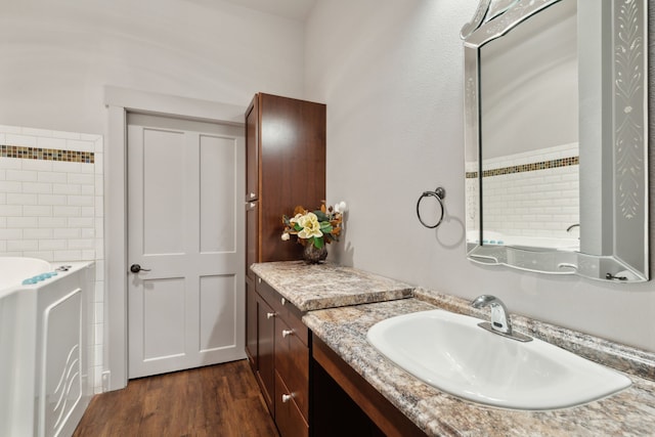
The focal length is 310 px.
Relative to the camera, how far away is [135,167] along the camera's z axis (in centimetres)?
237

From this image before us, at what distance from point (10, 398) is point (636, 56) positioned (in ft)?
8.09

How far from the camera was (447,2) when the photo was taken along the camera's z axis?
126 cm

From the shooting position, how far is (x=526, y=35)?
0.99 meters

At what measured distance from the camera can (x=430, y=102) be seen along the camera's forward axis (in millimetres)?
1355

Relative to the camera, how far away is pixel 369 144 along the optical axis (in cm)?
180

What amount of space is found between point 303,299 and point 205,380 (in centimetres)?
173

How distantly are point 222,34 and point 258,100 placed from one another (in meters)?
0.88

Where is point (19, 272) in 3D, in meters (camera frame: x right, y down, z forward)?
(-1.83, 0.32, 1.85)

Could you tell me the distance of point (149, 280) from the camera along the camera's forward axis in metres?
2.42

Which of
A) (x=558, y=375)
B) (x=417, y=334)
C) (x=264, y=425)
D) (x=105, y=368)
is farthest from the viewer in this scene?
(x=105, y=368)

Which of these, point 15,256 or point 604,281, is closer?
point 604,281

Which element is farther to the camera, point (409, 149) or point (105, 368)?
point (105, 368)

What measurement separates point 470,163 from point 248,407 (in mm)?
1984

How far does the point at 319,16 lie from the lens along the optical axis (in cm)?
251

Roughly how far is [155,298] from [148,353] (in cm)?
43

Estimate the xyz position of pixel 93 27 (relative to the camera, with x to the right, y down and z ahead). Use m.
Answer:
(-1.65, -1.35, 2.19)

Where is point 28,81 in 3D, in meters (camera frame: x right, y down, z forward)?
(-1.96, -0.90, 2.03)

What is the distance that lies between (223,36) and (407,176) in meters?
2.08

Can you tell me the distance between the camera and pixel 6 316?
1304 mm

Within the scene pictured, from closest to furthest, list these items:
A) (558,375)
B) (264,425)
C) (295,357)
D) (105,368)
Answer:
(558,375) → (295,357) → (264,425) → (105,368)

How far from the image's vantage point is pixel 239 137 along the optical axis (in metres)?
2.70

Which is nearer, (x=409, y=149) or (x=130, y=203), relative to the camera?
(x=409, y=149)
